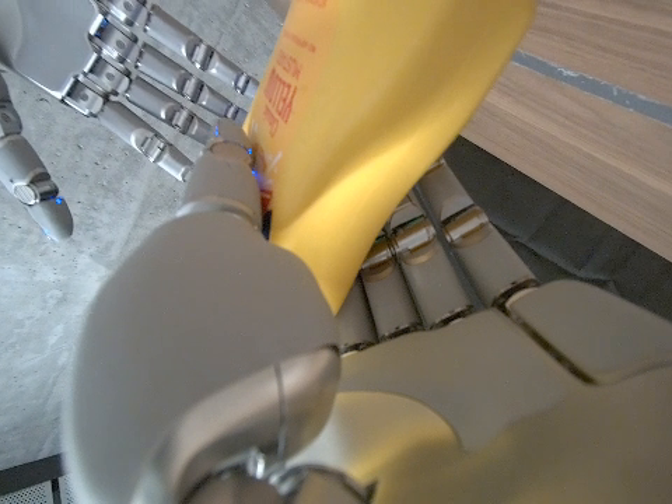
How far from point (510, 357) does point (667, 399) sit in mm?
23

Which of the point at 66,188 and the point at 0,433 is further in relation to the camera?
the point at 0,433

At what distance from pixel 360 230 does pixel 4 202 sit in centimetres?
91.6

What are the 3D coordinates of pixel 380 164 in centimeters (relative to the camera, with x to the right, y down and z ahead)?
(1.2, -2.1, 8.2)

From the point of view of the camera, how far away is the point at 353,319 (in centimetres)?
9.8

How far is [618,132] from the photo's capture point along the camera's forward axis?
0.228 meters

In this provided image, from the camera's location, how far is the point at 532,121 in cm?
30.8

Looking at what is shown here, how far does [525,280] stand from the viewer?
8.0cm

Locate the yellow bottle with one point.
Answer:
[378,112]

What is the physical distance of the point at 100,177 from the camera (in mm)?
766

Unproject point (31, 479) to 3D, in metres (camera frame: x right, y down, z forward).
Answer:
(-1.018, 0.705, 1.106)

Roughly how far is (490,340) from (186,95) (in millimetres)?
259

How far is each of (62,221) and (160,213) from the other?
28.97 inches

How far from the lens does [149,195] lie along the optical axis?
846 millimetres

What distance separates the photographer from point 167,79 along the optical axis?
231mm

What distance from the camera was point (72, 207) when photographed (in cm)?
76.7

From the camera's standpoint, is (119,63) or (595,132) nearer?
(119,63)

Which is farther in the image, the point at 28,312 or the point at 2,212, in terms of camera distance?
the point at 28,312
